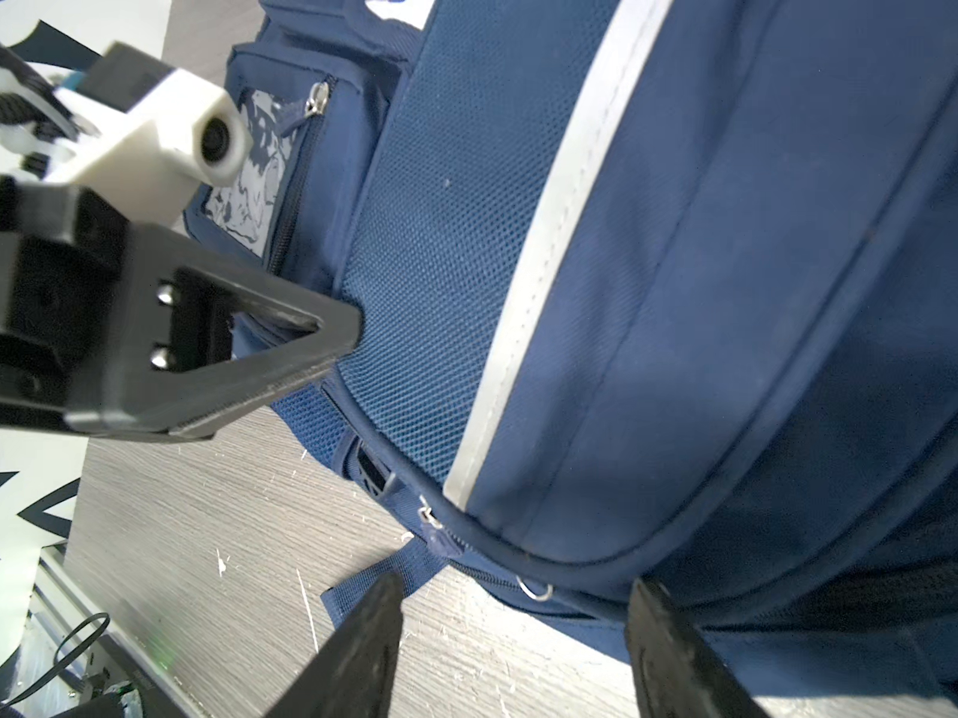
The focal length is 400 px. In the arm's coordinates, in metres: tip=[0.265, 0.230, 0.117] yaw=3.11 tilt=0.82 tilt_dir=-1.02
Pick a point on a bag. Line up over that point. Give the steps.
Bag: pixel (718, 250)
Going straight down, the gripper lands at: (552, 567)
Offset right in the picture ≈ 0.050 m
Offset up in the picture ≈ 0.069 m
Picture right, in the arm's axes = (cos(yaw), sin(yaw)) = (cos(3.11), sin(3.11)) = (-1.000, 0.032)
Picture up, in the arm's axes = (-sin(yaw), cos(yaw)) = (-0.032, -1.000)
Move = offset right * picture right + offset up * picture up = 0.050 * (-1.000, 0.032) + 0.069 * (-0.032, -1.000) = (-0.052, -0.067) m
Goal = tip + move = (0.265, 0.230) + (-0.052, -0.067) = (0.213, 0.163) m
Length of the move = sqrt((-0.052)^2 + (-0.067)^2) = 0.085 m
Lined up before moving (within 0.02 m)? 0.085 >= 0.02, so no
